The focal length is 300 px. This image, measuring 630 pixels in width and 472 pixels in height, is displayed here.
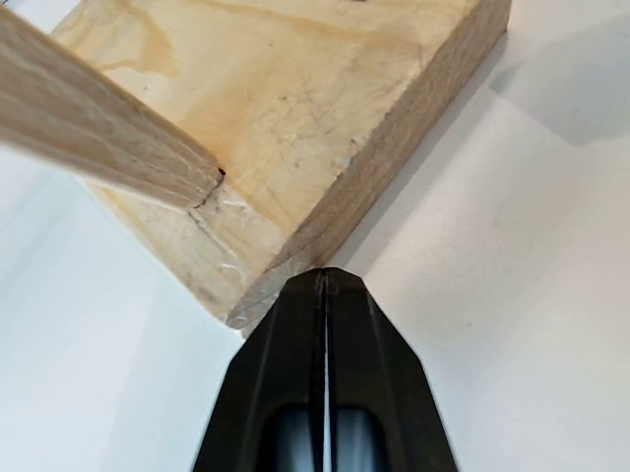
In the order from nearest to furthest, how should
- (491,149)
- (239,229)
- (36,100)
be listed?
(36,100)
(239,229)
(491,149)

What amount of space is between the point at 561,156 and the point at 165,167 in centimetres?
12.2

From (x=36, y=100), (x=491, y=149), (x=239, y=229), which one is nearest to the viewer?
(x=36, y=100)

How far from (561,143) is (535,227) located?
0.105ft

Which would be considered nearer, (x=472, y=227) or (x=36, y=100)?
(x=36, y=100)

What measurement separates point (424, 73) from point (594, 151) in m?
0.064

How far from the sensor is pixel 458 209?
0.104 metres

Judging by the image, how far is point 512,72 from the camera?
0.373 ft

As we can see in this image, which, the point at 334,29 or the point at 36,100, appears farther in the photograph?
the point at 334,29

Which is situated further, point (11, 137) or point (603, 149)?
point (603, 149)

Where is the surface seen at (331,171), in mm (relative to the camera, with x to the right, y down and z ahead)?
(3, -24, 82)

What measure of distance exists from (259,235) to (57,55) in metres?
0.052

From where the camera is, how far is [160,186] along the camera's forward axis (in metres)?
0.075

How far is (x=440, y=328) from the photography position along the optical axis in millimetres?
95

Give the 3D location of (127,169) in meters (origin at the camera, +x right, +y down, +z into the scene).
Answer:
(-0.043, -0.020, 0.066)

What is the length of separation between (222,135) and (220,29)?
0.187 feet

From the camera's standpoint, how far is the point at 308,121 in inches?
3.42

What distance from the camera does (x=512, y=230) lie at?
98 mm

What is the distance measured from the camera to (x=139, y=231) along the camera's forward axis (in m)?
0.104

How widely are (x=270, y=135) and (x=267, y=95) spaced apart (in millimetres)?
16

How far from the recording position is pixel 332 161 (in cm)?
8.3

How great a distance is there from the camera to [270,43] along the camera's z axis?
106mm

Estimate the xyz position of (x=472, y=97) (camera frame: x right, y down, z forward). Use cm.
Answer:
(5.8, -6.2, 11.5)
